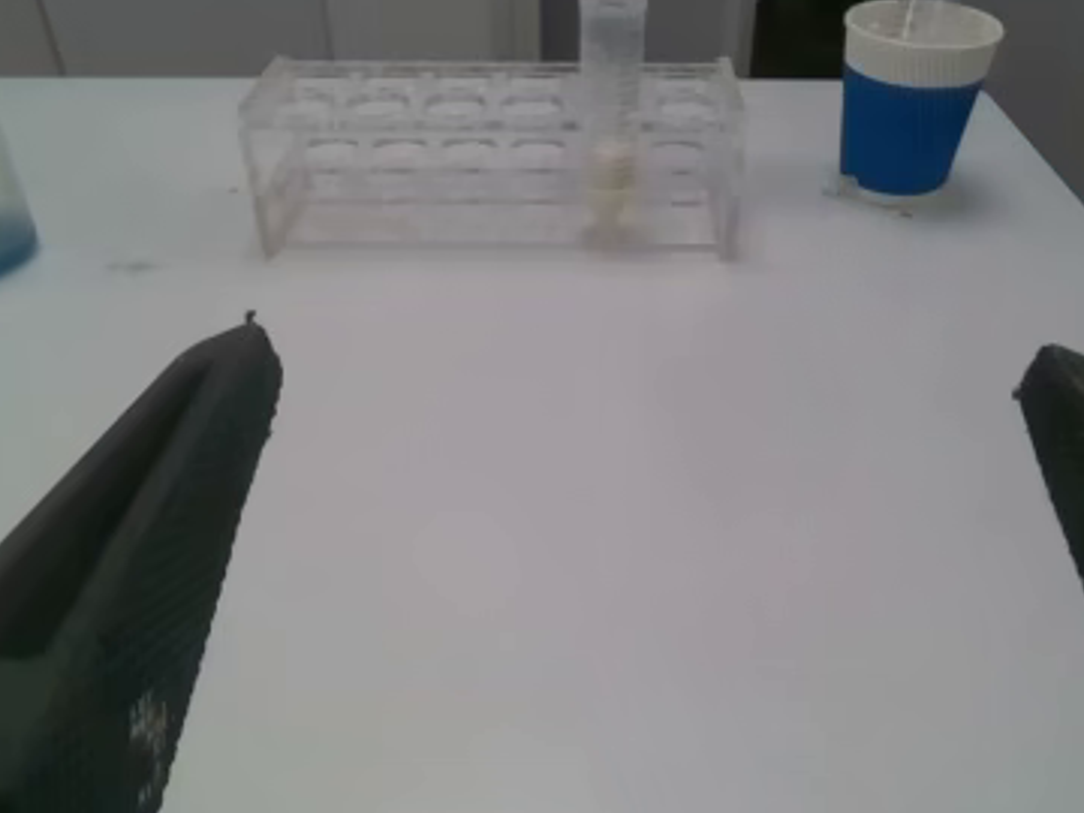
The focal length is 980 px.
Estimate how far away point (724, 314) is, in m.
0.443
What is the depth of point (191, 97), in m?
0.656
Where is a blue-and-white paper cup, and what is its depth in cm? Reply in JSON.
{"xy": [913, 79], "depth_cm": 48.0}
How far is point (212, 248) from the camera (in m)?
0.494
